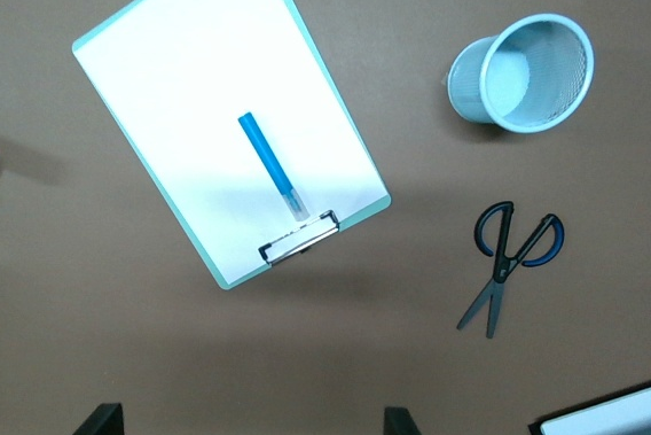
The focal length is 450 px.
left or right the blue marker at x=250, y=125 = left
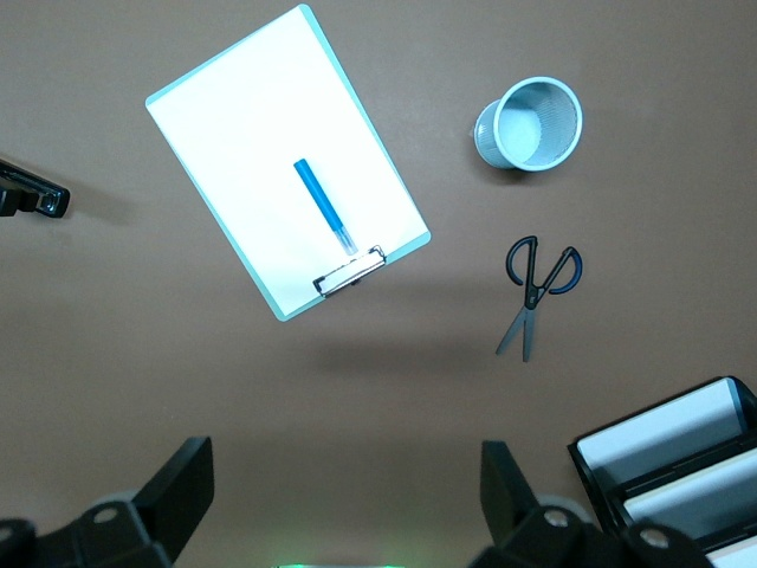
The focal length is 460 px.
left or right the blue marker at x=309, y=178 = left
